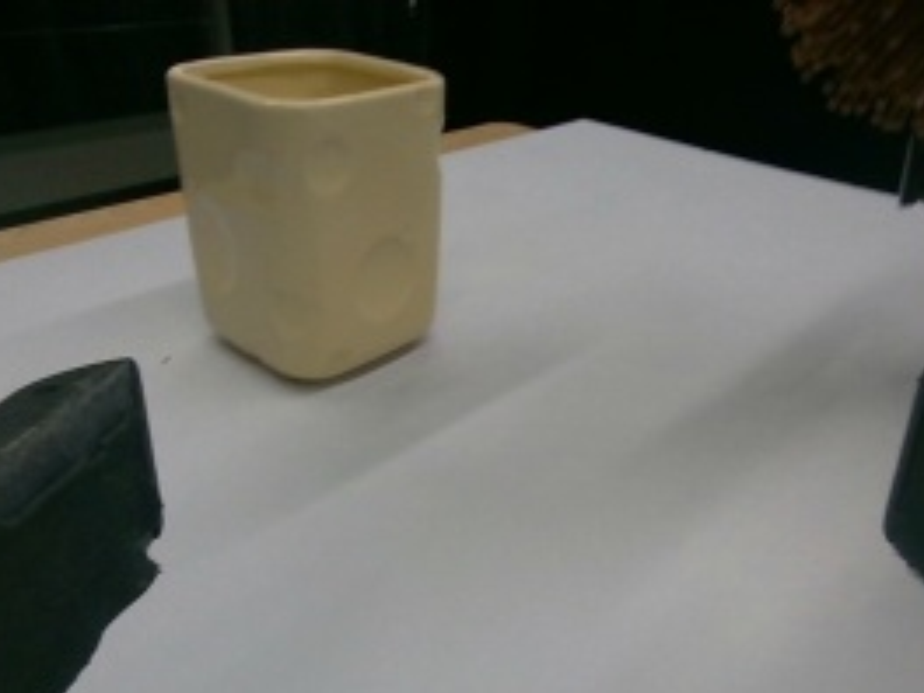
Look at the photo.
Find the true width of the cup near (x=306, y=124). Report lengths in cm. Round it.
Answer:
Just about 10 centimetres.
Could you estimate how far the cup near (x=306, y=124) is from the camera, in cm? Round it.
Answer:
It's 24 centimetres away.
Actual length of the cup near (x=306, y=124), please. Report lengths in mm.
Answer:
Best guess, 138 millimetres.
